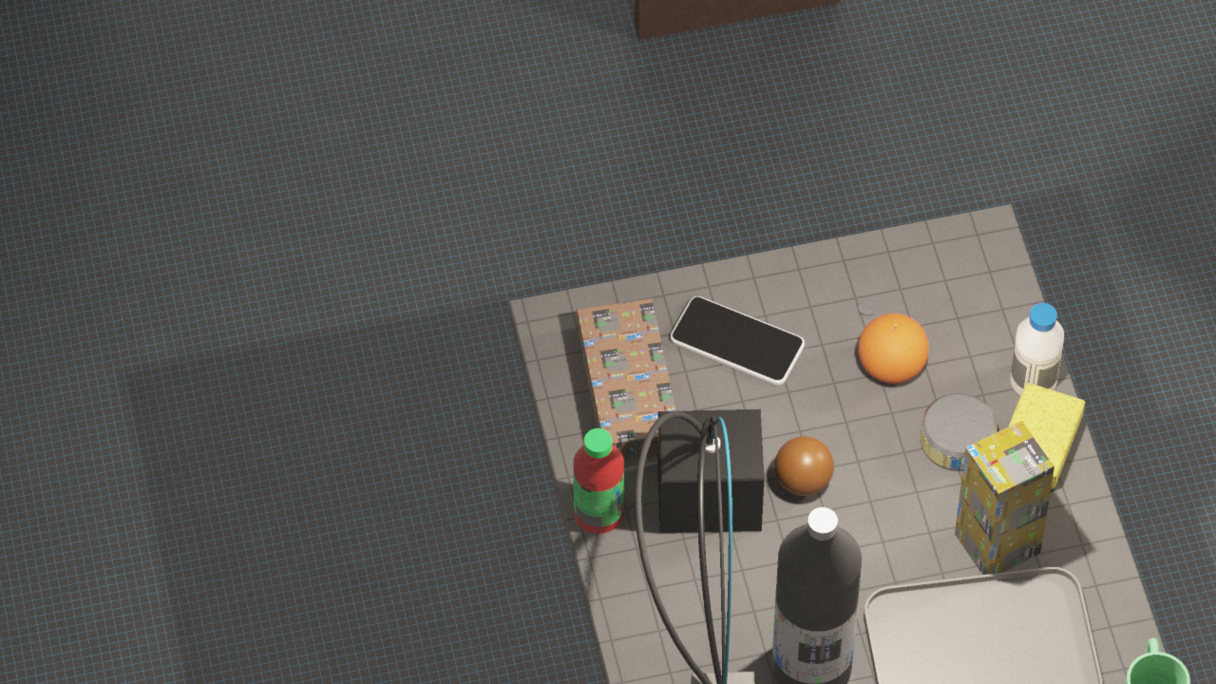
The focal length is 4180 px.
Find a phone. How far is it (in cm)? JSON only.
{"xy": [737, 340], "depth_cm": 478.3}
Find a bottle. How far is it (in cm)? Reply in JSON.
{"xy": [1037, 350], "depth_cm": 466.7}
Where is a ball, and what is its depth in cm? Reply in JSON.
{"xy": [804, 465], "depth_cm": 462.8}
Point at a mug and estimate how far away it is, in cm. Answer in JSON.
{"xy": [1157, 668], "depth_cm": 447.3}
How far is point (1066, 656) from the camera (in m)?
4.562
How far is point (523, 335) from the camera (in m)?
4.798
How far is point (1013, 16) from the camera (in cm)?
610.9
